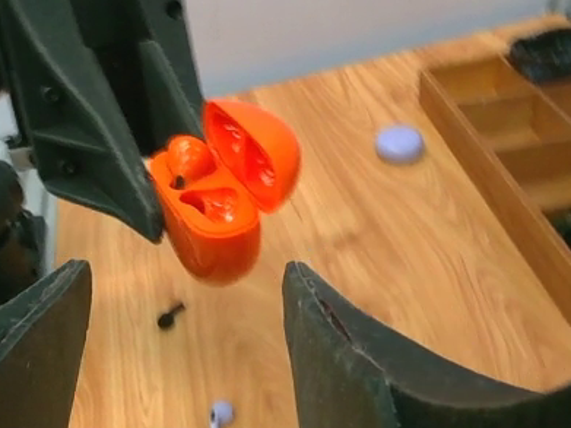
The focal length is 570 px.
Work out how much farther the spot at [314, 60] lies from the camera than the spot at [180, 164] does. Give it in m.
0.649 m
Work out how much farther the spot at [374, 205] lies from the camera than the spot at [227, 268] does. Give it in m.
0.417 m
Work out how much farther the spot at [260, 133] lies from the camera than the spot at [432, 365] does. Give it in m.
0.067 m
Guess how far the spot at [367, 253] is from the lens. Give it in m.
0.524 m
Please estimate how far the spot at [227, 268] lies from the spot at [180, 164]. Give it in m.
0.033 m
